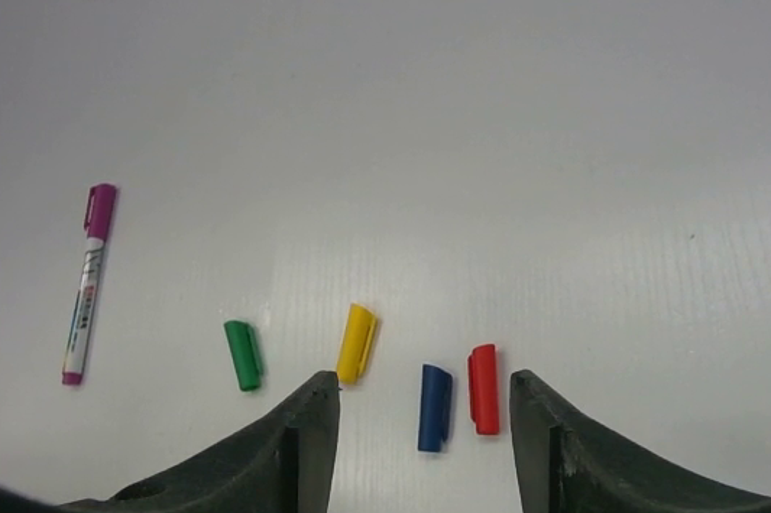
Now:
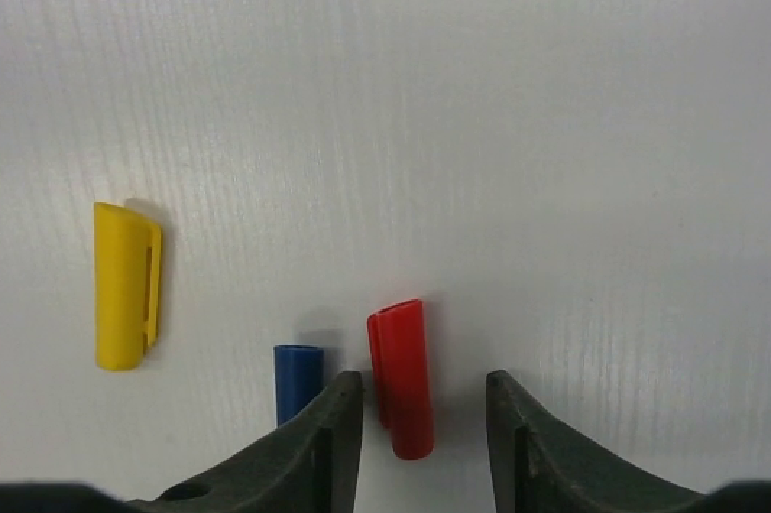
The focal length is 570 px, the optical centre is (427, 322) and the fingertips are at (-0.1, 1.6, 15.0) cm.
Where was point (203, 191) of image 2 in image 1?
[398, 303]
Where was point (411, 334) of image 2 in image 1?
[488, 361]
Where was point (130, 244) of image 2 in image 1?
[361, 323]
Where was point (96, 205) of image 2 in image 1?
[351, 304]
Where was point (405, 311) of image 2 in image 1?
[485, 350]
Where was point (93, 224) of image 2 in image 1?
[346, 318]
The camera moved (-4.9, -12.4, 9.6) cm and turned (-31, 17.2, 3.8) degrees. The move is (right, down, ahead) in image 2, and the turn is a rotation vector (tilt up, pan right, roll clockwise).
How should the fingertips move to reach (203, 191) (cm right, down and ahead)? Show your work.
Same point in image 1: (398, 303)
Lens distortion: small
Corrected for the turn = (398, 303) rotated by (31, -17.2, -3.8) degrees = (175, -55)
Disparity in y = -55 − 191 = -246 px
Pixels from centre = -55 − 322 = -377 px
Depth = (focal length × move down − pixels from centre × move ahead) ÷ disparity = (570 × (-12.4) − (-377) × 9.6) ÷ (-246) = (-7068 − (-3619.2)) ÷ (-246) = -3448.8 ÷ (-246) = 14.0 cm
Right of the camera = (x − centre x) × depth ÷ focal length = (203 − 427) × 14.0 ÷ 570 = -5.5 cm
Down from the camera = (y − centre y) × depth ÷ focal length = (191 − 322) × 14.0 ÷ 570 = -3.2 cm
From the fingertips = (right, down, depth) − fingertips = (-5.5, -3.2, 14.0) − (-0.1, 1.6, 15.0) = (-5.4, -4.8, -1.0) cm
Between the fingers? no
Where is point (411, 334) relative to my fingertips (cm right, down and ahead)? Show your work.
Same point in image 1: (488, 361)
Lens distortion: small
Corrected for the turn = (488, 361) rotated by (31, -17.2, -3.8) degrees = (299, 28)
Disparity in y = 28 − 334 = -306 px
Pixels from centre = 28 − 322 = -294 px
Depth = (focal length × move down − pixels from centre × move ahead) ÷ disparity = (570 × (-12.4) − (-294) × 9.6) ÷ (-306) = (-7068 − (-2822.4)) ÷ (-306) = -4245.6 ÷ (-306) = 13.9 cm
Right of the camera = (x − centre x) × depth ÷ focal length = (411 − 427) × 13.9 ÷ 570 = -0.4 cm
Down from the camera = (y − centre y) × depth ÷ focal length = (334 − 322) × 13.9 ÷ 570 = 0.3 cm
From the fingertips = (right, down, depth) − fingertips = (-0.4, 0.3, 13.9) − (-0.1, 1.6, 15.0) = (-0.3, -1.3, -1.1) cm
Between the fingers? maybe
